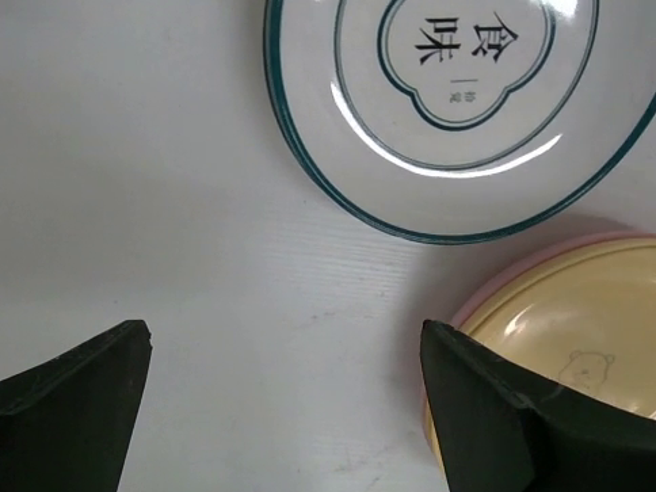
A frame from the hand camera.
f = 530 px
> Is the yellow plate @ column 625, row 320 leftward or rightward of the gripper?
right
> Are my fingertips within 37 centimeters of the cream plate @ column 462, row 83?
yes
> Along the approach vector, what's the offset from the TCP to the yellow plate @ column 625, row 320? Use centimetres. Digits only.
9.0
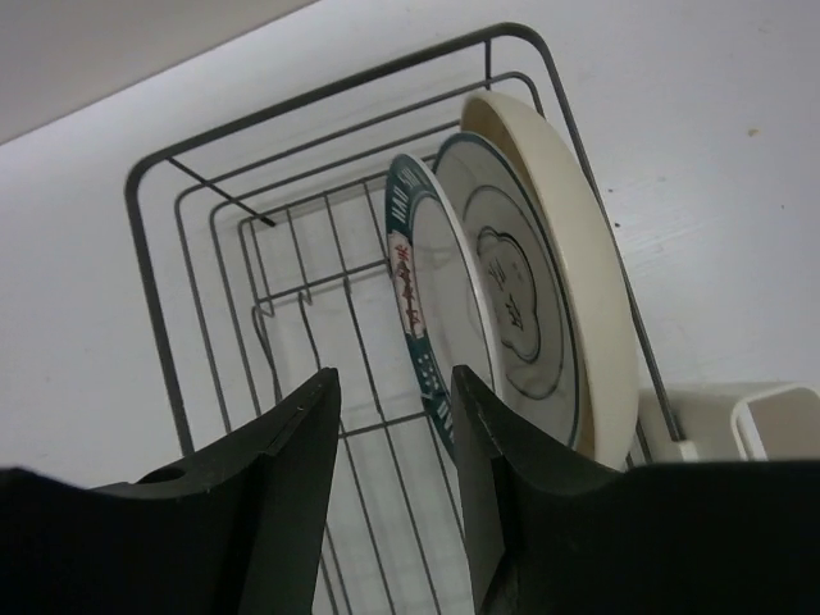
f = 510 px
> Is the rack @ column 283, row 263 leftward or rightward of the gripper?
left
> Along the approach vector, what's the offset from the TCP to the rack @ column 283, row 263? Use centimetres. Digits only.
19.9
